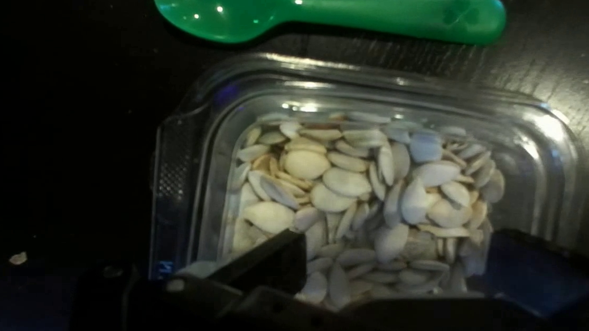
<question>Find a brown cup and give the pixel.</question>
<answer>can't see any brown cup</answer>
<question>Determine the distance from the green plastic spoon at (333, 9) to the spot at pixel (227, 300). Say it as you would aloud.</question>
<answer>fourteen centimetres</answer>
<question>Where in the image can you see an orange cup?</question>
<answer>not visible</answer>
